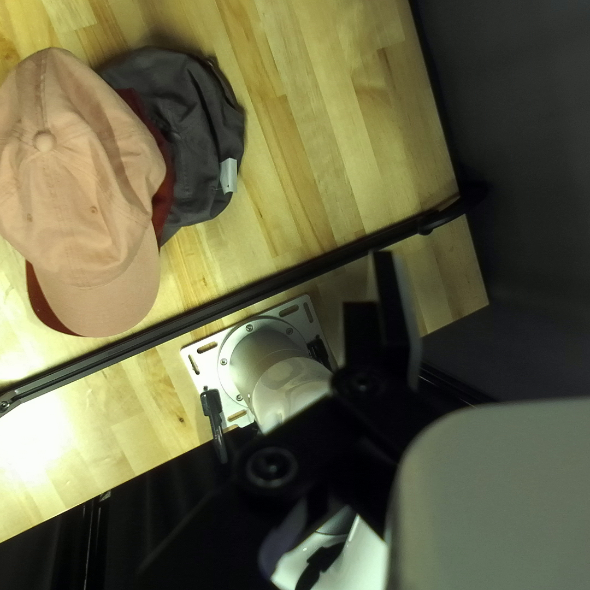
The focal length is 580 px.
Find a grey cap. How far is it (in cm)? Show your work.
Location: (177, 81)
Endpoints: (153, 47), (216, 215)
Apparent size = √((216 - 153)² + (215 - 47)²) = 179 px
Physical size ≈ 18.7 cm
Distance from the camera = focal length · physical size / apparent size = 580 · 18.7 / 179 = 60.6 cm
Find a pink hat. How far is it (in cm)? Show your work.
Location: (68, 154)
Endpoints: (9, 242), (153, 139)
Apparent size = √((153 - 9)² + (242 - 139)²) = 177 px
Physical size ≈ 16.6 cm
Distance from the camera = focal length · physical size / apparent size = 580 · 16.6 / 177 = 54.4 cm
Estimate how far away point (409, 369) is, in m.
0.110
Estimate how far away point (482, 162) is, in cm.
75.3
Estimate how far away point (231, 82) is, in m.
0.685
